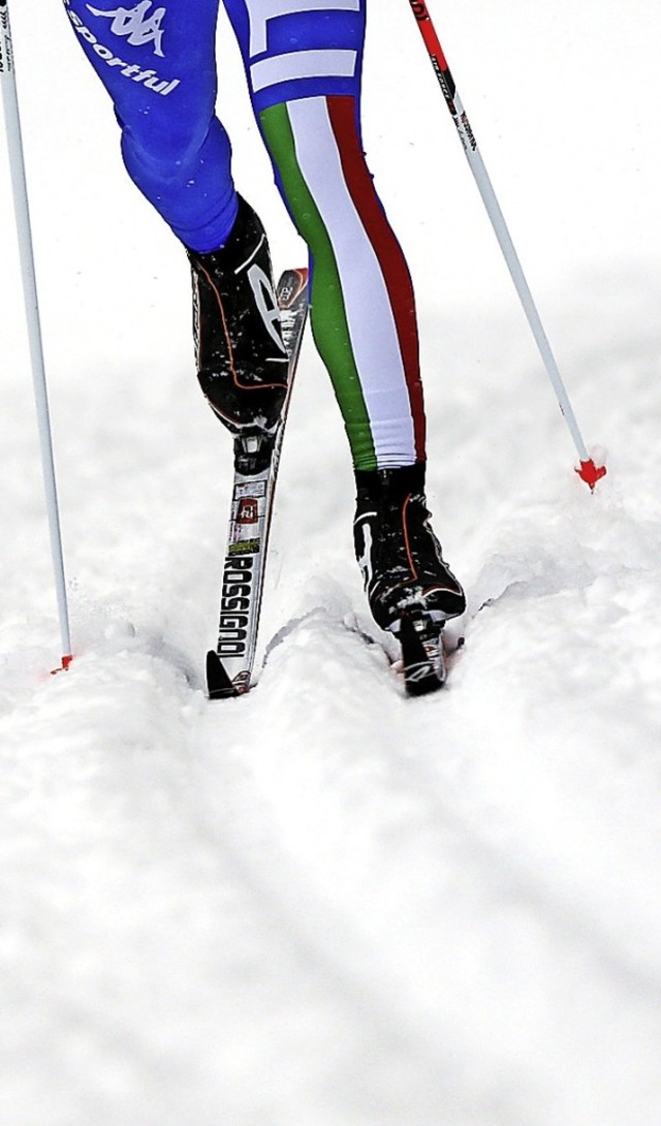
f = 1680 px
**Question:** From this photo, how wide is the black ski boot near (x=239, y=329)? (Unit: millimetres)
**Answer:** Close to 93 mm.

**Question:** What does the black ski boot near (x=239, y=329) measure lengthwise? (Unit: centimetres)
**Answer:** Roughly 26.0 cm.

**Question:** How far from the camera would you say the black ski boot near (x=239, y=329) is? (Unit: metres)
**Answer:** Depth: 1.805 m.

